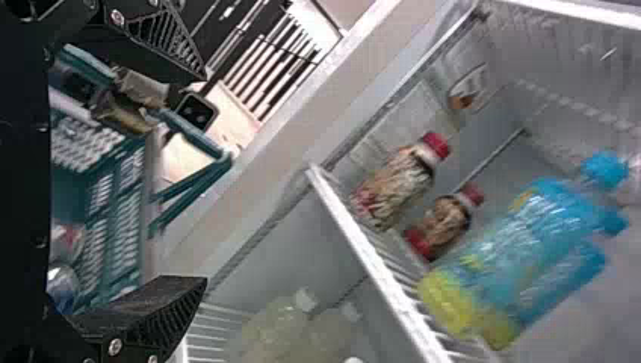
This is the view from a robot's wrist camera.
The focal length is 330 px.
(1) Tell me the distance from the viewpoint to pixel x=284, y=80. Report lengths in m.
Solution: Its depth is about 3.076 m.
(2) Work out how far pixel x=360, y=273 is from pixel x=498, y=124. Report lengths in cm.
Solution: Close to 36.4 cm.
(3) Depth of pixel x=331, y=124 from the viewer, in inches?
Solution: It's roughly 16.5 in from the lens.
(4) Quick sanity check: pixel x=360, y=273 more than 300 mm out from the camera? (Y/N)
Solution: Y
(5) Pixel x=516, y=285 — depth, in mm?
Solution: I'd say 273 mm.
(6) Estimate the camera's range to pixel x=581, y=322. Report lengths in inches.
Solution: Pixel x=581, y=322 sits about 17.6 in away.
